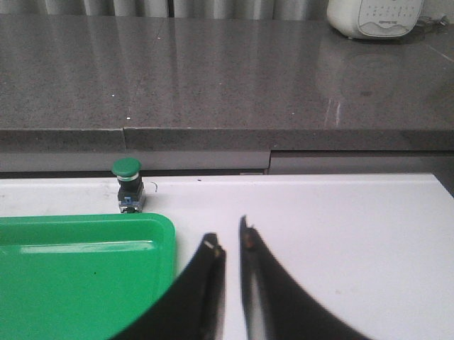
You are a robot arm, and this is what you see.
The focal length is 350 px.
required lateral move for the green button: Left
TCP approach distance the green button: 0.342 metres
